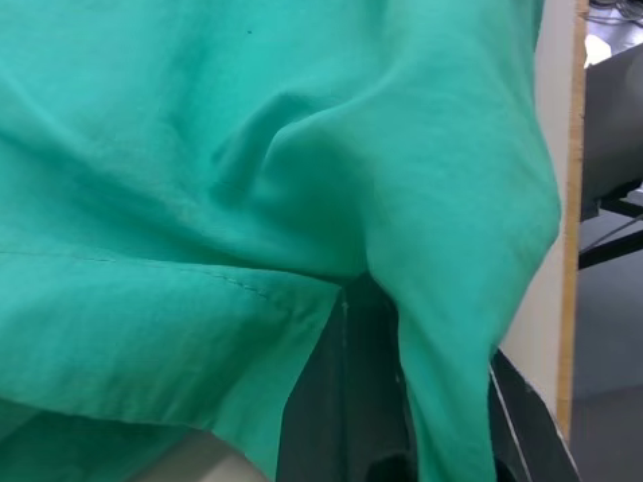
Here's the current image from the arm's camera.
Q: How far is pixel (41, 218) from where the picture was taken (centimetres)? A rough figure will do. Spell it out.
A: ten centimetres
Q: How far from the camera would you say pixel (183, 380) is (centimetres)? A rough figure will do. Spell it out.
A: nine centimetres
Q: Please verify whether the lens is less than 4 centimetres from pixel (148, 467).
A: no
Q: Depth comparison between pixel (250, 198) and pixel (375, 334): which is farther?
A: pixel (250, 198)
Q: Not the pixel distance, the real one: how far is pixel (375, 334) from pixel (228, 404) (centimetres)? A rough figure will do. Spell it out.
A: four centimetres
